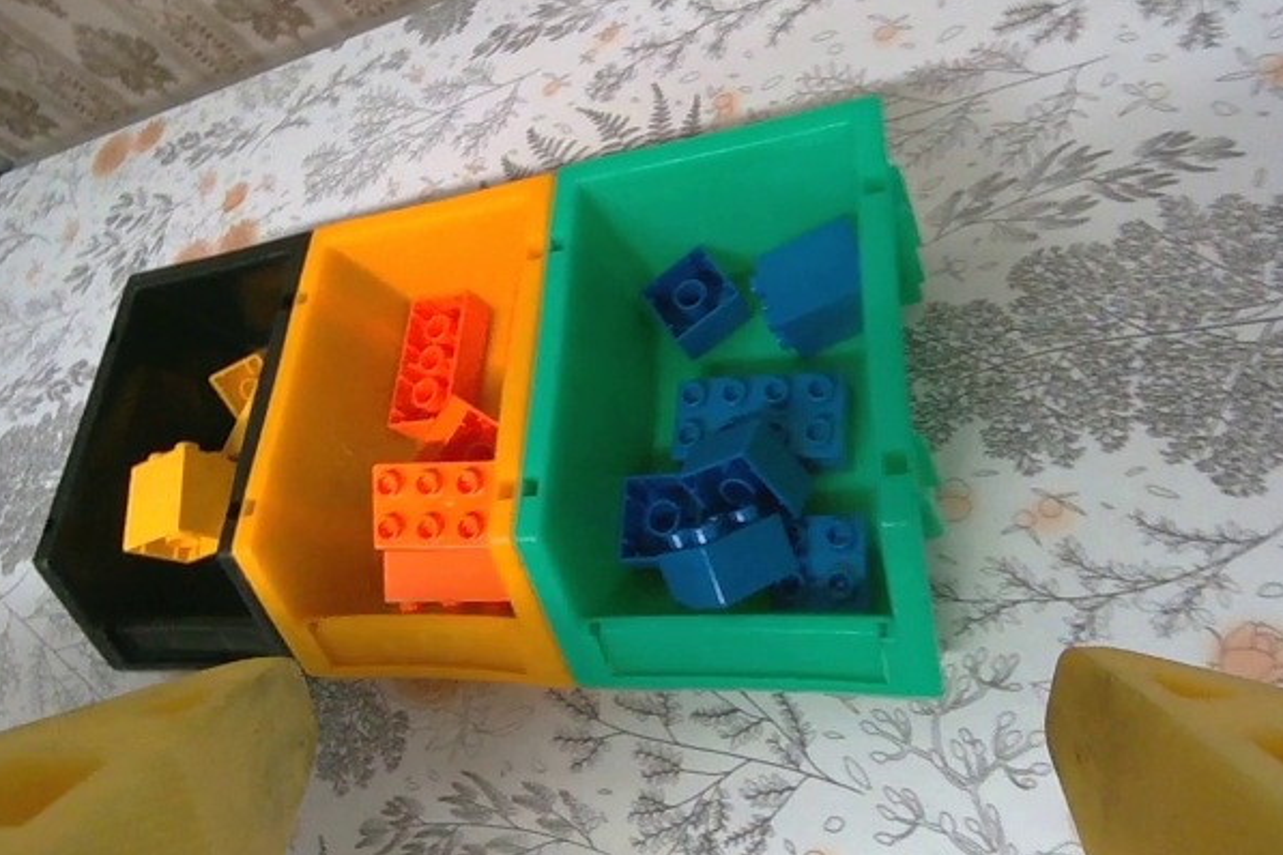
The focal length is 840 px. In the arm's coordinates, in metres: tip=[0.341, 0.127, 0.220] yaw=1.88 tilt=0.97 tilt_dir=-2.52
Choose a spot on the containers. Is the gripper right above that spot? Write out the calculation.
Containers: at (718, 181)
Spot straight below the gripper: (945, 752)
Gap right in the image ≈ -0.039 m
Gap up in the image ≈ 0.186 m
Image right, in the arm's axes = (cos(yaw), sin(yaw)) = (cos(1.88), sin(1.88)) = (-0.304, 0.953)
Image up, in the arm's axes = (-sin(yaw), cos(yaw)) = (-0.953, -0.304)
Move = gap right × image right + gap up × image up = -0.039 × (-0.304, 0.953) + 0.186 × (-0.953, -0.304) = (-0.165, -0.094) m
New position = tip + move = (0.341, 0.127) + (-0.165, -0.094) = (0.176, 0.033) m
Distance to move = √((-0.165)² + (-0.094)²) = 0.190 m
Lined up (within 0.02 m)? 0.190 ≥ 0.02, so no
